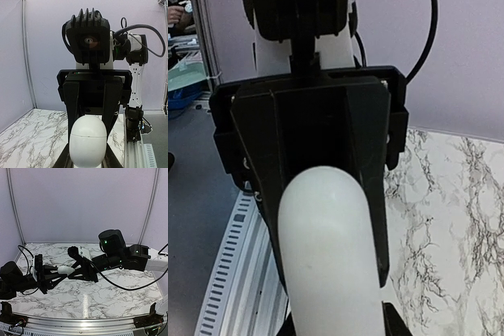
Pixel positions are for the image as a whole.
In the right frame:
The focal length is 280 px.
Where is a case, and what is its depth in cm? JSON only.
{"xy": [330, 258], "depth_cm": 6.1}
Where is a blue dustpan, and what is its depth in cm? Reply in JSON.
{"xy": [170, 104], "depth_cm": 62.4}
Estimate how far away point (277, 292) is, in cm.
38.0
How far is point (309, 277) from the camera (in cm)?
6.1
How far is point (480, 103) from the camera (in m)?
0.639
